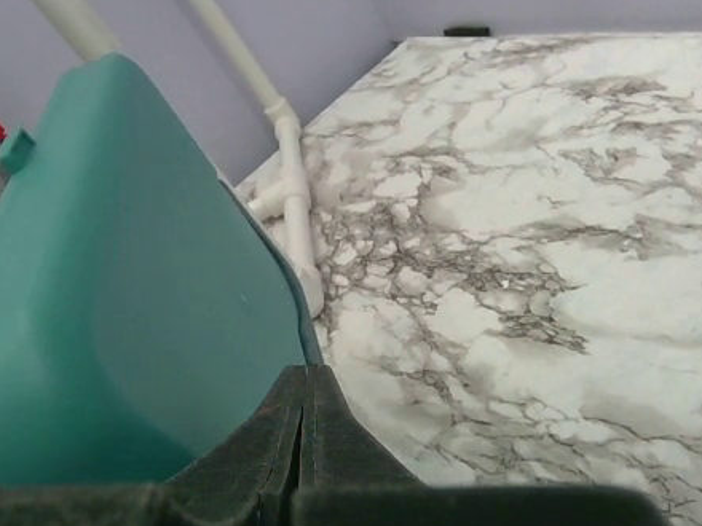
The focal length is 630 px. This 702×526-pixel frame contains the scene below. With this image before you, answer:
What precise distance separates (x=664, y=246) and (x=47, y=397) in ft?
1.343

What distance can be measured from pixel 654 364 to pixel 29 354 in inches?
13.61

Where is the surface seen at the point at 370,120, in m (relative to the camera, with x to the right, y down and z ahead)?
(0.024, -0.173, 0.774)

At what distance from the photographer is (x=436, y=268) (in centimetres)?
51.5

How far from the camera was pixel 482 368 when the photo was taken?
1.372 feet

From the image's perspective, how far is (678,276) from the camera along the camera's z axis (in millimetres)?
397

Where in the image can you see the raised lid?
(107,308)

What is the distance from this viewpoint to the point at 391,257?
21.85 inches

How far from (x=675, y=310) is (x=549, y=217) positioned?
13.7cm

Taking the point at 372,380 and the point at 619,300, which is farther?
the point at 372,380

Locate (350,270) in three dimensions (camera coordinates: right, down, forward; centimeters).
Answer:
(-0.1, 0.7, 57.0)

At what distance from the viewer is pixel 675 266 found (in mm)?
404

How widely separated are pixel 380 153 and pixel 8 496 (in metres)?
0.680

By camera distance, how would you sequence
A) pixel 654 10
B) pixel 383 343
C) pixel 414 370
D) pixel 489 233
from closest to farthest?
pixel 414 370 < pixel 383 343 < pixel 489 233 < pixel 654 10

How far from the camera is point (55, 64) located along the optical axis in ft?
2.365

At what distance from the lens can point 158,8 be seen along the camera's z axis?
765 mm

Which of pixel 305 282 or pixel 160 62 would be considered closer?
pixel 305 282

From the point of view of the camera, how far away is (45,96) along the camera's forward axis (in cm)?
72.2
